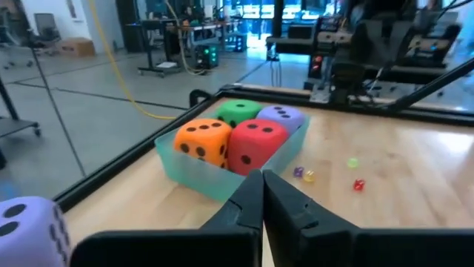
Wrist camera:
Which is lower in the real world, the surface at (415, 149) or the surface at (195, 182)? the surface at (415, 149)
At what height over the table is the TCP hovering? 190 millimeters
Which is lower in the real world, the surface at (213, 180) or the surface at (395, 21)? the surface at (213, 180)
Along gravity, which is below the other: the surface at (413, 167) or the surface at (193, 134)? the surface at (413, 167)
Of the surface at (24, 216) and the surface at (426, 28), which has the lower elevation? the surface at (24, 216)
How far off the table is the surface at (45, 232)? 65 millimeters
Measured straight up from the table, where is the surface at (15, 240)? 83 millimeters
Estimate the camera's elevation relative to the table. 259 millimeters
